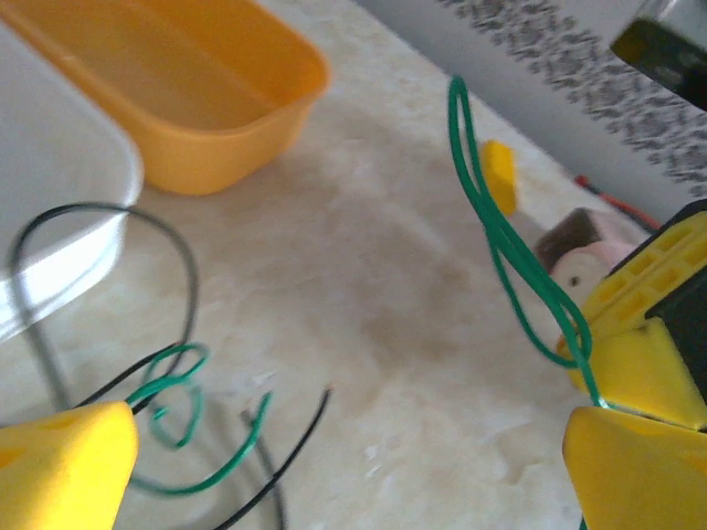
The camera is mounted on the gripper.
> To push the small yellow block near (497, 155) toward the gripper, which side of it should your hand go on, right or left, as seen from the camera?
right
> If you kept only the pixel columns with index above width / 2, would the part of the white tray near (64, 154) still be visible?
no
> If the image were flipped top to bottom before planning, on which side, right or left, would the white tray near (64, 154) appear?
left
